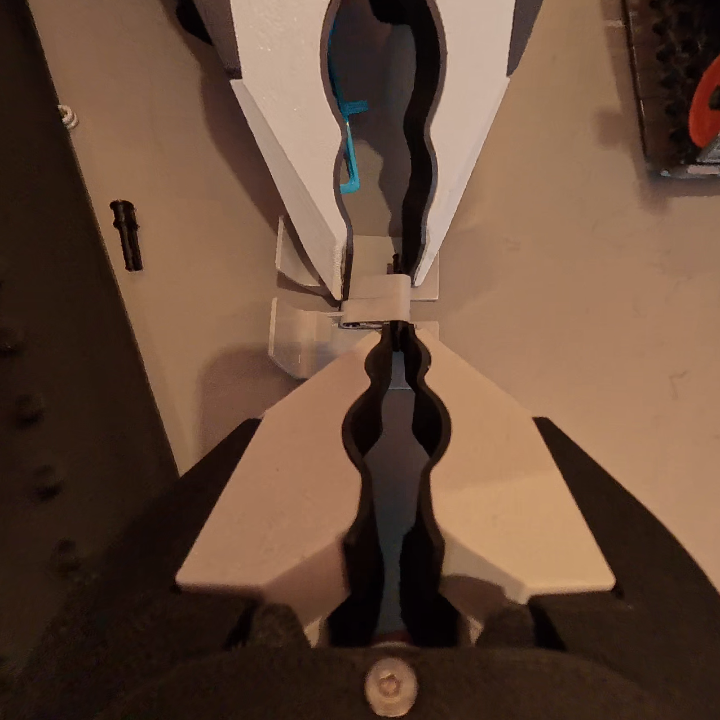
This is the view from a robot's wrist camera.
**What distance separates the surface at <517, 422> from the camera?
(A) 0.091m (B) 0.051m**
A

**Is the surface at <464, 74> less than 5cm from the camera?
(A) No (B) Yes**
A

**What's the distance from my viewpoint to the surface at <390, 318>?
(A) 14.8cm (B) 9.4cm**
A

